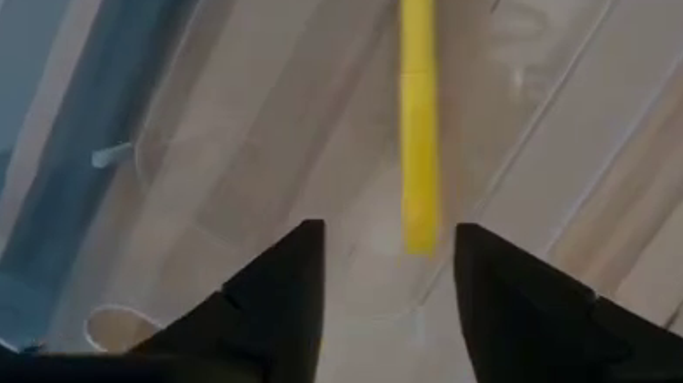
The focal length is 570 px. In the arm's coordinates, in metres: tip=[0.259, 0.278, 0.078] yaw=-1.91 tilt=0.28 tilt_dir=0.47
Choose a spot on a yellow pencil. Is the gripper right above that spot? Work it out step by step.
Yellow pencil: at (415, 65)
Spot straight below the gripper: (430, 175)
Gap right in the picture ≈ -0.005 m
Gap up in the picture ≈ 0.035 m
Picture right, in the arm's axes = (cos(yaw), sin(yaw)) = (cos(-1.91), sin(-1.91)) = (-0.333, -0.943)
Picture up, in the arm's axes = (-sin(yaw), cos(yaw)) = (0.943, -0.333)
Move = gap right * picture right + gap up * picture up = -0.005 * (-0.333, -0.943) + 0.035 * (0.943, -0.333) = (0.035, -0.007) m
Target = tip + move = (0.259, 0.278) + (0.035, -0.007) = (0.294, 0.271) m
Distance to move = sqrt(0.035^2 + (-0.007)^2) = 0.036 m
Lined up (within 0.02 m)? 0.036 >= 0.02, so no
